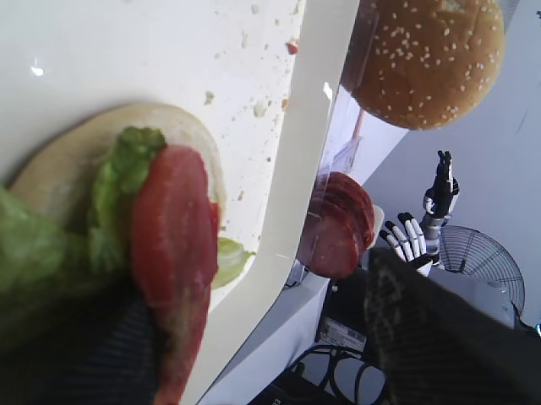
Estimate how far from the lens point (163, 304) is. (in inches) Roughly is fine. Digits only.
4
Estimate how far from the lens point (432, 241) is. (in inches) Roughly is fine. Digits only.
47
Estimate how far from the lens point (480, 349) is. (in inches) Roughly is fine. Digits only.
3
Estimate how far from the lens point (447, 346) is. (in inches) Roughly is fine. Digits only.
3
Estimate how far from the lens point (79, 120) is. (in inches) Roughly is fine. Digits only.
4
